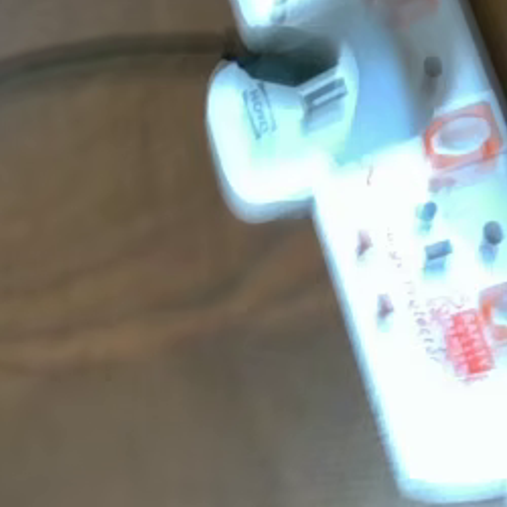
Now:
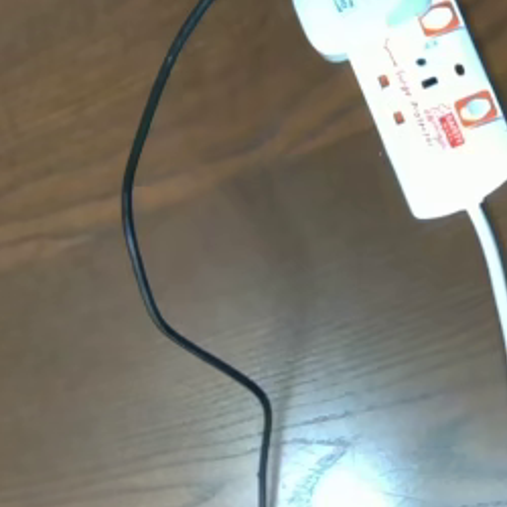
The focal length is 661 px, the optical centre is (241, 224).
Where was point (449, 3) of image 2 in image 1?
[486, 107]
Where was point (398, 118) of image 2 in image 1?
[383, 306]
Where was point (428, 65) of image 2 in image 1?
[439, 220]
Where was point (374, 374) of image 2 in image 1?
out of view
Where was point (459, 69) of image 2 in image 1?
[492, 232]
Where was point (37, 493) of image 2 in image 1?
out of view
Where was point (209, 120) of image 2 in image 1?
[164, 254]
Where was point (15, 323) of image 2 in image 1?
out of view
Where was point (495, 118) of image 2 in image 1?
out of view
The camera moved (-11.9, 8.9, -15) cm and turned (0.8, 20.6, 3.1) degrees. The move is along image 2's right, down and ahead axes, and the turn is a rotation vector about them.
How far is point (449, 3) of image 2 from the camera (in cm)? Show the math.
Match in image 1: (486, 107)
Lens distortion: small
With the camera's turn undone = (486, 107) rotated by (-0.8, -20.6, -3.1) degrees = (232, 117)
Disparity in x = 232 − 449 = -217 px
Pixels from centre = 232 − 241 = -9 px
Depth = (focal length × move right − pixels from centre × move ahead) / disparity = (661 × (-11.9) − (-9) × (-15)) / (-217) = (-7865.9 − 135) / (-217) = -8000.9 / (-217) = 36.9 cm
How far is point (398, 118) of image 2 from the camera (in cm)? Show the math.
Match in image 1: (383, 306)
Lens distortion: small
With the camera's turn undone = (383, 306) rotated by (-0.8, -20.6, -3.1) degrees = (147, 313)
Disparity in x = 147 − 398 = -251 px
Pixels from centre = 147 − 241 = -94 px
Depth = (focal length × move right − pixels from centre × move ahead) / disparity = (661 × (-11.9) − (-94) × (-15)) / (-251) = (-7865.9 − 1410) / (-251) = -9275.9 / (-251) = 37.0 cm
